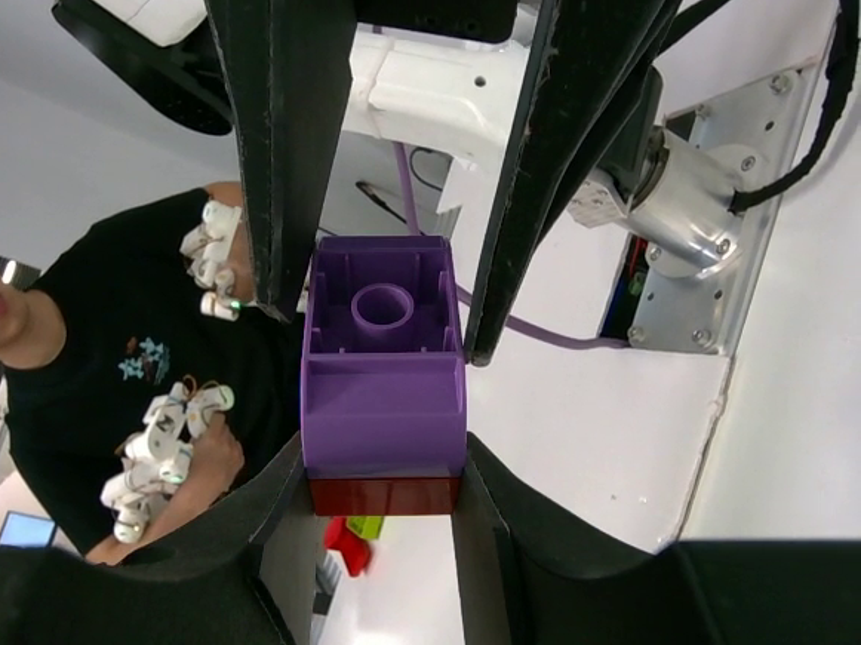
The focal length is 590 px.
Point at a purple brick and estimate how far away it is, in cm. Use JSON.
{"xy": [384, 366], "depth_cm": 11.5}
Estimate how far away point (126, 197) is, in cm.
206.8
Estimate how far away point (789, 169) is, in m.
0.366
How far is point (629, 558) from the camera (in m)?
0.069
